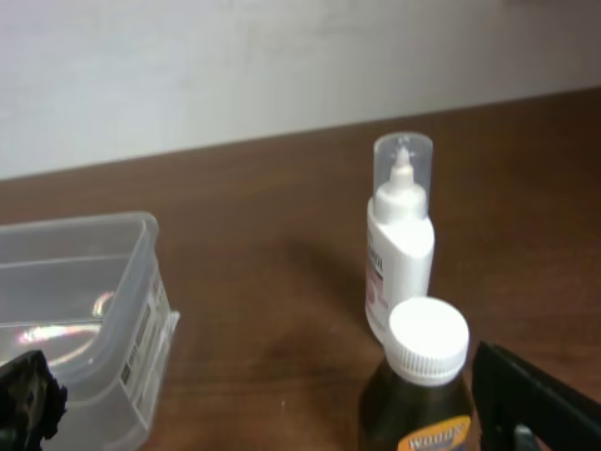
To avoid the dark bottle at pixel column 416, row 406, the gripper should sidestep left.
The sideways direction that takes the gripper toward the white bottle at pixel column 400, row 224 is right.
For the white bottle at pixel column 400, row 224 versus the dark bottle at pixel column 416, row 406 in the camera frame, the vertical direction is up.
